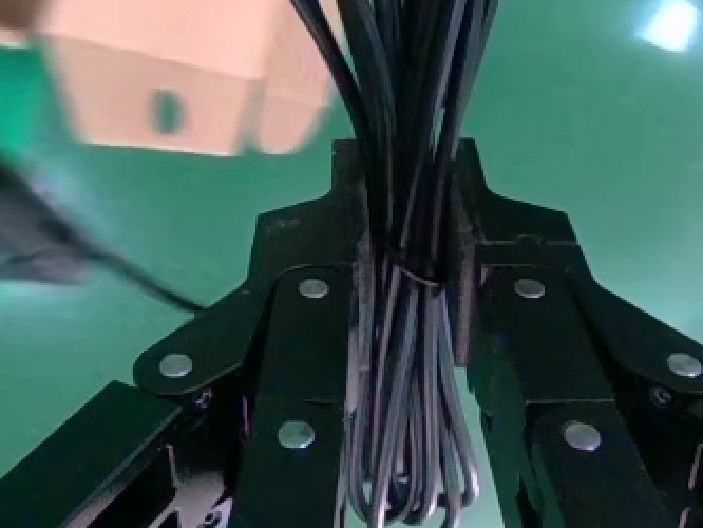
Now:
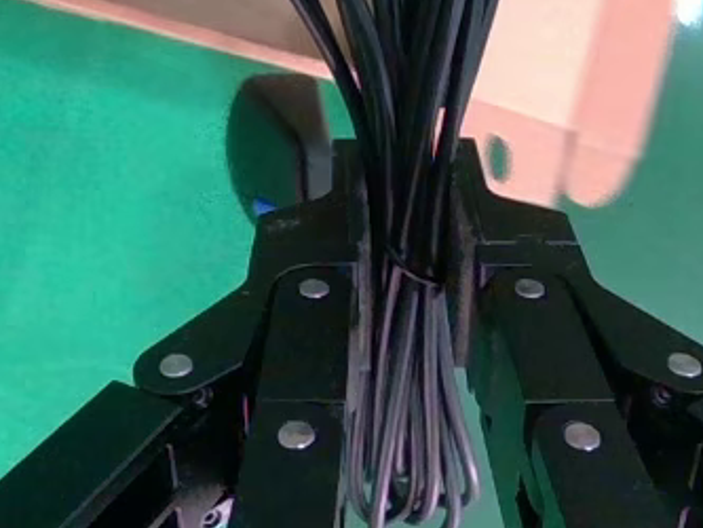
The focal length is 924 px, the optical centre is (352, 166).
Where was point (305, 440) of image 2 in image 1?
on the gripper
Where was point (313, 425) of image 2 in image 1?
on the gripper
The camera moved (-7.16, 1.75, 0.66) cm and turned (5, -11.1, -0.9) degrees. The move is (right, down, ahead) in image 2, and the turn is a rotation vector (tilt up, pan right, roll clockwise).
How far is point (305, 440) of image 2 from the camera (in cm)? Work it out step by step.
In image 1: it moves with the camera, so can't triangulate
Estimated depth ≈ 8.8 cm
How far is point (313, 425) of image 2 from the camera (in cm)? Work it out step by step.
In image 1: it moves with the camera, so can't triangulate
Estimated depth ≈ 9.0 cm
